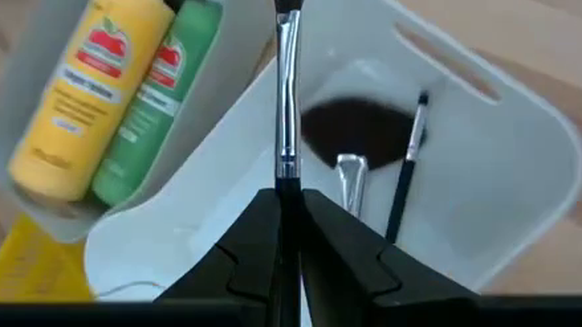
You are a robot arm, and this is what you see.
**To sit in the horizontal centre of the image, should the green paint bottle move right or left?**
right

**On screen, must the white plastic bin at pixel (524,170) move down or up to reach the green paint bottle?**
up

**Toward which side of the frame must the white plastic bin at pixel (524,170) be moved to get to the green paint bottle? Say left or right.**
left

